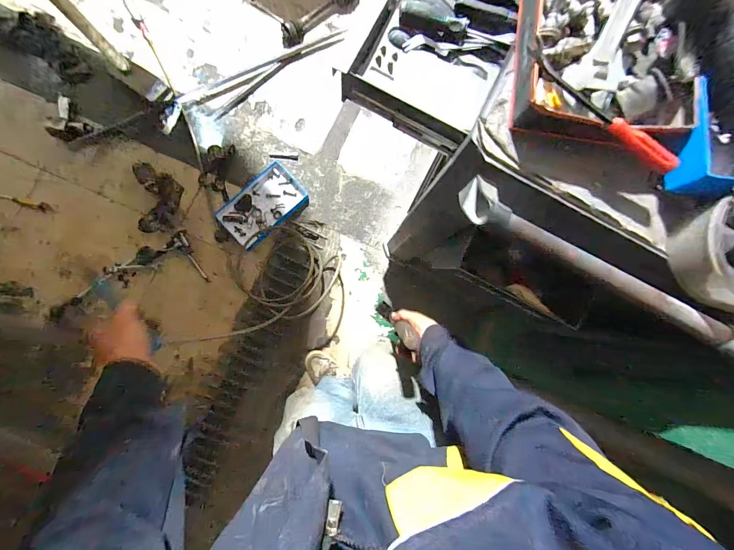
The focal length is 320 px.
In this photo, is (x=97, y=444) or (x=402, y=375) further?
(x=402, y=375)

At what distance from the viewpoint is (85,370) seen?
0.346 m

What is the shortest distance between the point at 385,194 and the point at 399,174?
0.117 metres

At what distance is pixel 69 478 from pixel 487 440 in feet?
1.382

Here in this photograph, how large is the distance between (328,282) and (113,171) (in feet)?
3.556

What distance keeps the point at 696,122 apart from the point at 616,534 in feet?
1.519

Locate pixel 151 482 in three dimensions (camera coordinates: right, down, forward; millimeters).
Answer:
(-253, 243, 375)

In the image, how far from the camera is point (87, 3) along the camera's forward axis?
4.859ft

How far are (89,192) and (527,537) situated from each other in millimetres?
2008

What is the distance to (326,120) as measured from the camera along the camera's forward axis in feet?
5.037

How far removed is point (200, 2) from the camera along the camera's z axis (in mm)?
1540

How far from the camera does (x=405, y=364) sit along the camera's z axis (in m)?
0.712

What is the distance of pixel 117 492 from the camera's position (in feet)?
1.127

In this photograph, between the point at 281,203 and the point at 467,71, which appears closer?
the point at 467,71

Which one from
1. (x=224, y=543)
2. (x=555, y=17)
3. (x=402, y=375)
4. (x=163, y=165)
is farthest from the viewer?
(x=163, y=165)

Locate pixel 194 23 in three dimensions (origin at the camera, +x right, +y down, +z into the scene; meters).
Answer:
(-0.825, -1.202, 1.528)

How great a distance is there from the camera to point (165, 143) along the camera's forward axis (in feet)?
4.730

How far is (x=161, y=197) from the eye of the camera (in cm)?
142.0

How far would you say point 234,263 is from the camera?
4.790ft

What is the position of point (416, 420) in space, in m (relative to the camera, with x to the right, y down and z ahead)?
(0.095, 0.280, 0.616)

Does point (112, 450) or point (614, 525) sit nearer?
point (614, 525)

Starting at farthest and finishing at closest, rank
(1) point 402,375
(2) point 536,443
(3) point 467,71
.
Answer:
(1) point 402,375
(3) point 467,71
(2) point 536,443

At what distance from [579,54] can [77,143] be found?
1.945 meters
